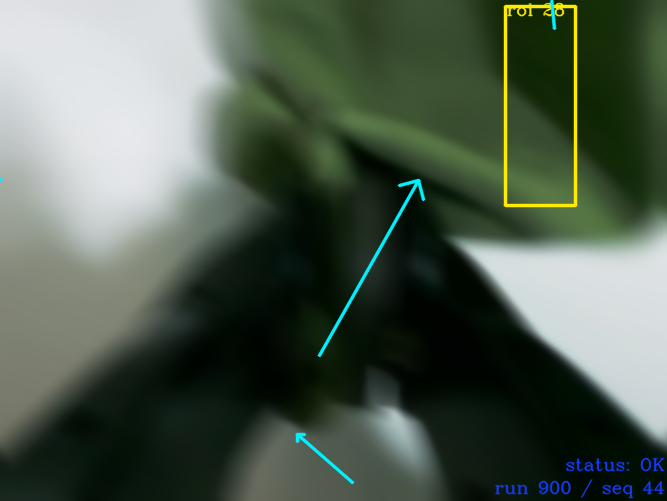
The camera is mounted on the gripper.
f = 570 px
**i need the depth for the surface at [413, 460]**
12.1cm

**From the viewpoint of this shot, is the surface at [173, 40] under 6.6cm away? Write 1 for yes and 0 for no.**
0

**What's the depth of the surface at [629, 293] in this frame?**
13.0cm

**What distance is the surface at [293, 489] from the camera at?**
11.9cm

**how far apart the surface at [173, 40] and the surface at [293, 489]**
11.2cm

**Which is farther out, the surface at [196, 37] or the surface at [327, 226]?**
the surface at [196, 37]

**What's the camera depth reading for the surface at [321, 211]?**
10.4cm

